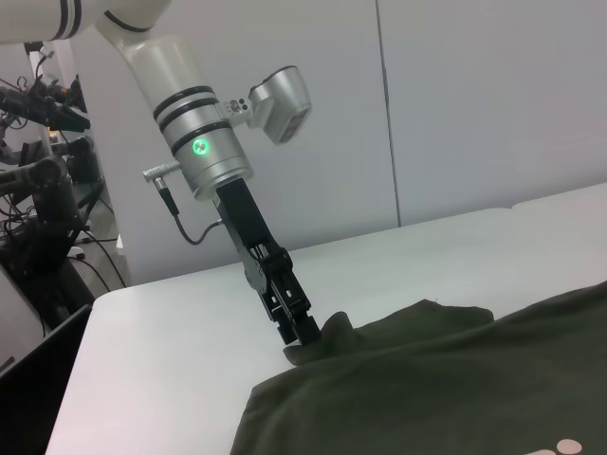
<question>what is distance of the point at <562, 252> to the camera
Measure in centimetres. Roughly is fine.</question>
<answer>66 centimetres or so.</answer>
<question>what is distance of the point at <183, 349> to the camera
Measure in centimetres. Roughly is fine.</question>
<answer>58 centimetres or so.</answer>
<question>what is distance of the point at <97, 184> to the camera
Measure in centimetres. Roughly is fine.</question>
<answer>173 centimetres or so.</answer>
<question>what is distance of the point at <119, 332> to the camera
Measure in centimetres. Roughly is fine.</question>
<answer>64 centimetres or so.</answer>
<question>what is distance of the point at <171, 220> to the camera
Measure in centimetres. Roughly is fine.</question>
<answer>81 centimetres or so.</answer>
